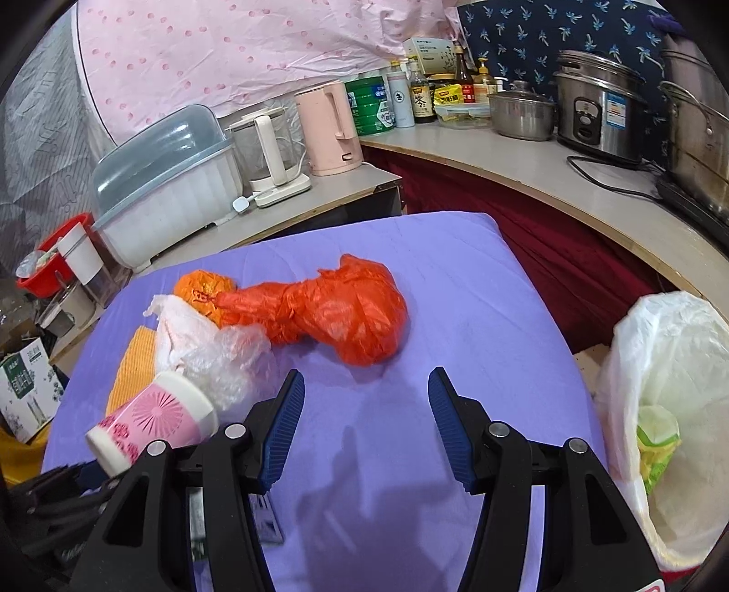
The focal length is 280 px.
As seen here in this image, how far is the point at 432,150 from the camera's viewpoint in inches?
19.70

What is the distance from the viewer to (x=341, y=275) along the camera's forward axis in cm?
20.6

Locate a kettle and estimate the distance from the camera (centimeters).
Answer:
[331,128], 57.8 centimeters

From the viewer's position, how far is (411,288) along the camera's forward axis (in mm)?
266

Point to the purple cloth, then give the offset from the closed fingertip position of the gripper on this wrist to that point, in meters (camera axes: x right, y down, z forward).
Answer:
(456,283), offset (0.084, -0.059, 0.130)

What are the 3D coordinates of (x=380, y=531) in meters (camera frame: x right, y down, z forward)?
(0.008, 0.131, 0.126)

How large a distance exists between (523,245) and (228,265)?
498mm

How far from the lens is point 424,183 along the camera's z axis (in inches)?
25.83

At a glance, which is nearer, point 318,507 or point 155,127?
point 318,507

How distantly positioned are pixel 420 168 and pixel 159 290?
0.60 m

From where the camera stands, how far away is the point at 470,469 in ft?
0.21

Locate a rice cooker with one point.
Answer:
[602,119]

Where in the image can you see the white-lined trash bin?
(665, 410)

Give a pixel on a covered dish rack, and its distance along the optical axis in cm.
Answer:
(169, 182), 44.1 cm

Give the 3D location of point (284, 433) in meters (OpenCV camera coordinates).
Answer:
(-0.028, 0.044, 0.087)

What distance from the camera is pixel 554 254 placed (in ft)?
1.30

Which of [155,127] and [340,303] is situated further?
[155,127]

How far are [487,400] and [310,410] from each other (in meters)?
0.12

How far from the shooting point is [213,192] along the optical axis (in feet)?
1.70

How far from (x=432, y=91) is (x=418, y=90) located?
0.07m

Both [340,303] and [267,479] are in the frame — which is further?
[340,303]

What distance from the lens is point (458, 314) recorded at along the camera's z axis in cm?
23.2
